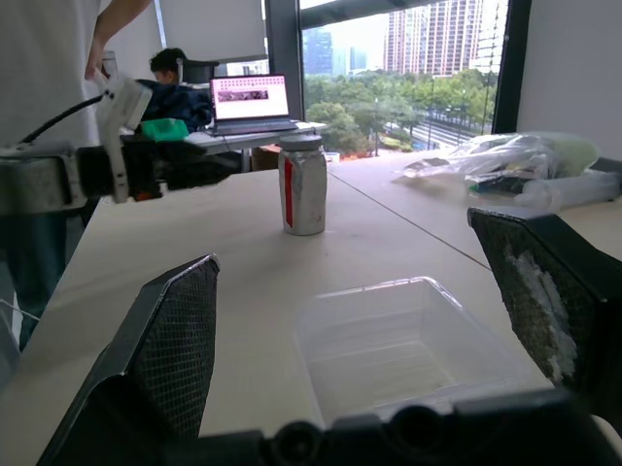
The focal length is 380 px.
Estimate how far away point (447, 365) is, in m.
0.24
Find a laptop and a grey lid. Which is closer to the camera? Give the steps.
Laptop: pixel (249, 102), depth ≈ 168.0 cm
Grey lid: pixel (305, 141), depth ≈ 44.1 cm
Depths: 44.1 < 168.0
Closer to the camera: grey lid
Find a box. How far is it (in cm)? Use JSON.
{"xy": [385, 347], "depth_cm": 26.5}
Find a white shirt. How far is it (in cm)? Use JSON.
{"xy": [46, 34], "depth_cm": 87.2}
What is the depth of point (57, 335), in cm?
29.5
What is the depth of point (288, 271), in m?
0.37
